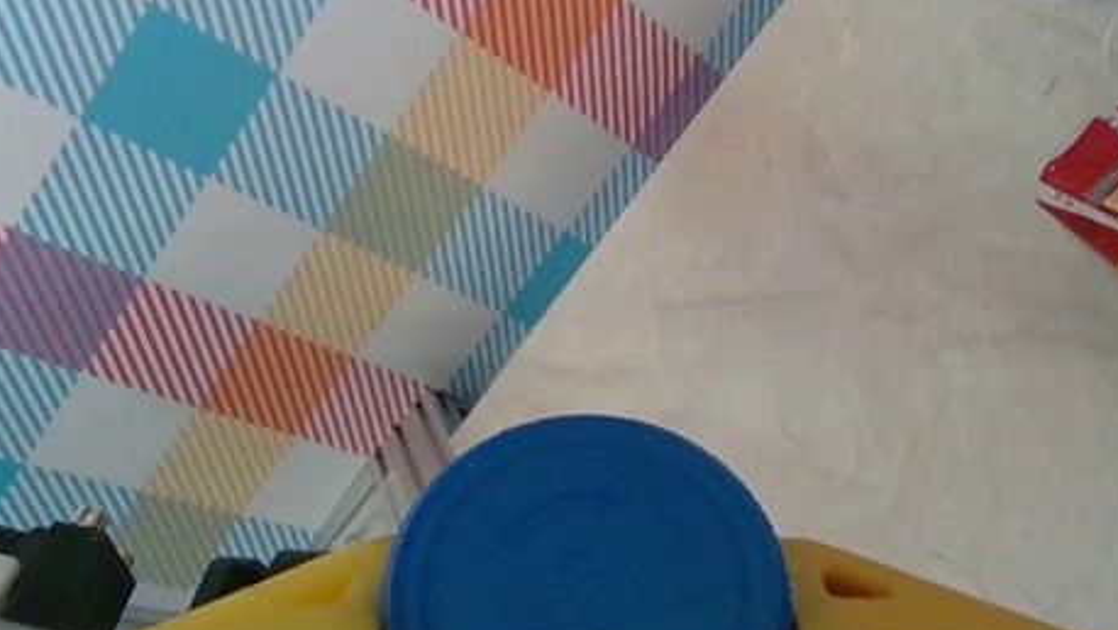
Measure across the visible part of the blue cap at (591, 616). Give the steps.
Real size ≈ 3.2 cm
Edge pixels: (382, 616), (792, 616)
Size in the image = 792 - 382 = 410 px
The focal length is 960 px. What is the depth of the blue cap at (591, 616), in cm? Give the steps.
Distance = focal length × real size / size in the image = 960 × 3.2 / 410 = 7.5 cm
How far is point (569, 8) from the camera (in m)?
0.68
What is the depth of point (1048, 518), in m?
0.41
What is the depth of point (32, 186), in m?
0.60
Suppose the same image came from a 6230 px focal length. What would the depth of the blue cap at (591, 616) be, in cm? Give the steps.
Distance = focal length × real size / size in the image = 6230 × 3.2 / 410 = 48.6 cm
